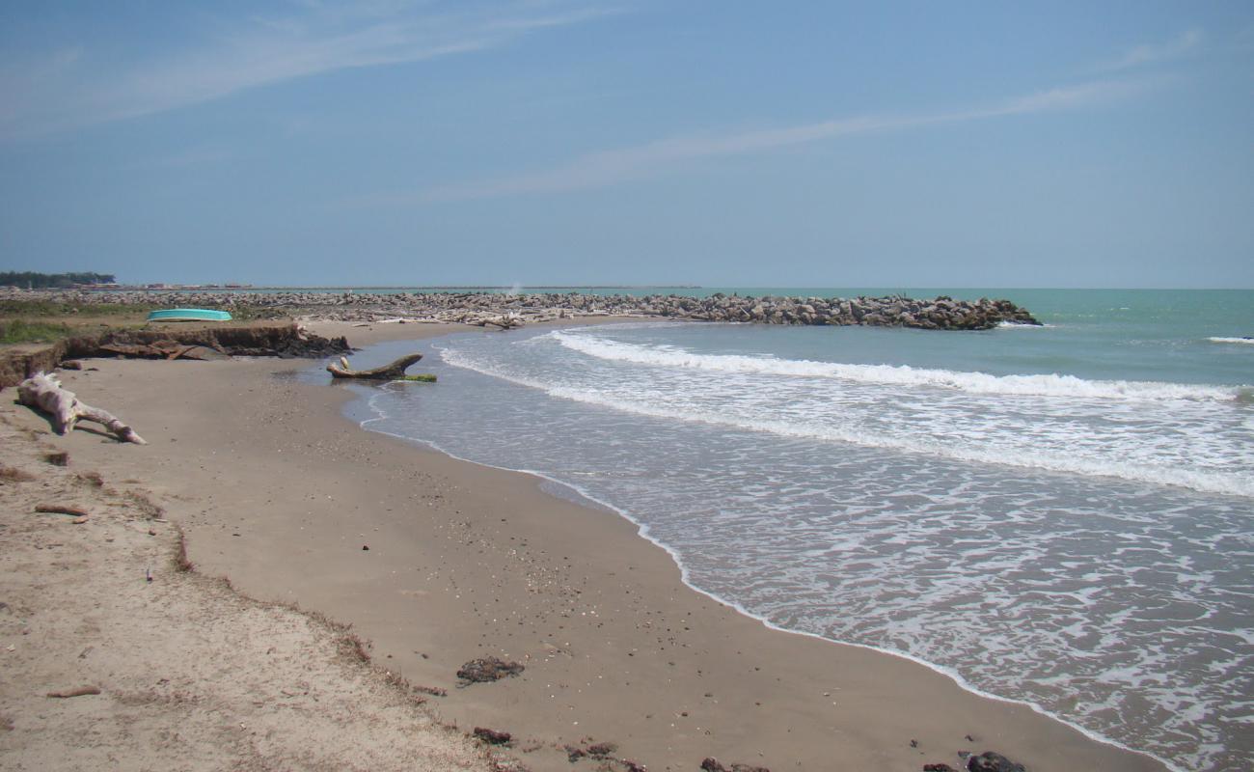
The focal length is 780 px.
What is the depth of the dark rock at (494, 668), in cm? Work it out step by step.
Edges: (456, 673), (524, 667)
Actual size: about 36.0 cm
Size in pixels = sqrt((524 - 456)^2 + (673 - 667)^2) = 68 px
Depth = focal length * actual size / size in pixels = 780 * 36.0 / 68 = 412.9 cm
